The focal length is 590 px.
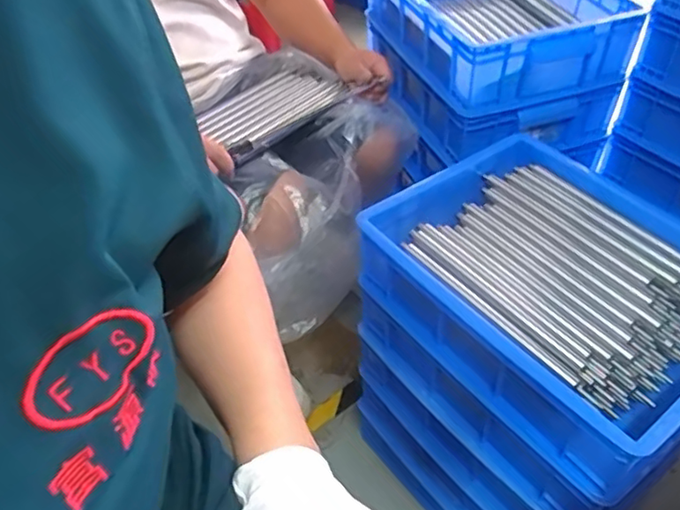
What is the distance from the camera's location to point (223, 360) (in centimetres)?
35.4

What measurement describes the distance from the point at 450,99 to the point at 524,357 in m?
0.47

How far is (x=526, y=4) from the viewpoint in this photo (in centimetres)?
103.5

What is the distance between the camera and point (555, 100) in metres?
0.90

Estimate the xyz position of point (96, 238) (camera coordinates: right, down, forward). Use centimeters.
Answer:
(-8.0, -0.5, 19.9)

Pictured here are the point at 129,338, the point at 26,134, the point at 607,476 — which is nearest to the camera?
the point at 26,134

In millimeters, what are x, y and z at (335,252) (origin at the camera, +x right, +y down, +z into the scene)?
(-6, -2, 887)

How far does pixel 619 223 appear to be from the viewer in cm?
71.2

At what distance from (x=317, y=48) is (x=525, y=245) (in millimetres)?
498

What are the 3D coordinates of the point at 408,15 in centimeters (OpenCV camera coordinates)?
(11.0, -37.6, 95.3)

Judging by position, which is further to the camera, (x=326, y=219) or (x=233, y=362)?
(x=326, y=219)

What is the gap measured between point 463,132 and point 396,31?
248 mm

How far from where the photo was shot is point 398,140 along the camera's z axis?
98.1cm

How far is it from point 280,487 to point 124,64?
213mm

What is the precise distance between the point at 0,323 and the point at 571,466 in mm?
547

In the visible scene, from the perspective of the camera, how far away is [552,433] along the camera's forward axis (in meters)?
0.59

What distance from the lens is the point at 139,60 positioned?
22.2cm

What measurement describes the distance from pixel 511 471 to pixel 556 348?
0.618ft

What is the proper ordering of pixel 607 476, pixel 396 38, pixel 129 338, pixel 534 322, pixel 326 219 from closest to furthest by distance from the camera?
pixel 129 338
pixel 607 476
pixel 534 322
pixel 326 219
pixel 396 38

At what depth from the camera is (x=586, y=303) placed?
64.3cm

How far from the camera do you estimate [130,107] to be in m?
0.22

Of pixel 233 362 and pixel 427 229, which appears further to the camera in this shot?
pixel 427 229

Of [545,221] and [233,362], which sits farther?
[545,221]
